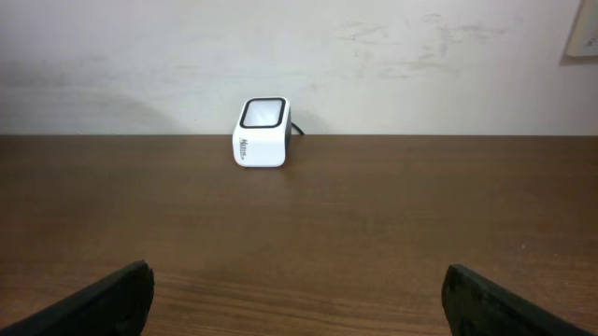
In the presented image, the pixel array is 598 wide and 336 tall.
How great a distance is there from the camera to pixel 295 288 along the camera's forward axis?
0.988 ft

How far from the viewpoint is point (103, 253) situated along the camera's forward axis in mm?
364

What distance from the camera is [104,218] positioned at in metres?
0.427

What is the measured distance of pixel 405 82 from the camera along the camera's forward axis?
1.844ft

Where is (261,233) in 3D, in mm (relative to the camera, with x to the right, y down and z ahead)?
(-44, 83, 378)

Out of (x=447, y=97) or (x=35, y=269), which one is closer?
(x=35, y=269)

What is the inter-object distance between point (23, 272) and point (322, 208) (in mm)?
362

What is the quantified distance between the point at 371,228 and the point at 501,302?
31.0cm

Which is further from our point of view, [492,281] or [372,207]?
[372,207]

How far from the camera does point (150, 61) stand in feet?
2.046

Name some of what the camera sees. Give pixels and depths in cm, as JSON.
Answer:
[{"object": "pale wall", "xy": [375, 56], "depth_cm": 55.0}]

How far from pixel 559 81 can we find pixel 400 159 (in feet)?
1.003

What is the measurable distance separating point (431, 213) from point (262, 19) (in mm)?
437

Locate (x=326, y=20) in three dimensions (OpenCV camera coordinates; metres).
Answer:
(0.053, -0.260, 0.534)

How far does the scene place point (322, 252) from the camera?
34.3 cm

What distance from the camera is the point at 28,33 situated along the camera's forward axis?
638 mm

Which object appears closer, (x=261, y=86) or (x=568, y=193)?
(x=568, y=193)

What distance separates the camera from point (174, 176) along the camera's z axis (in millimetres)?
522
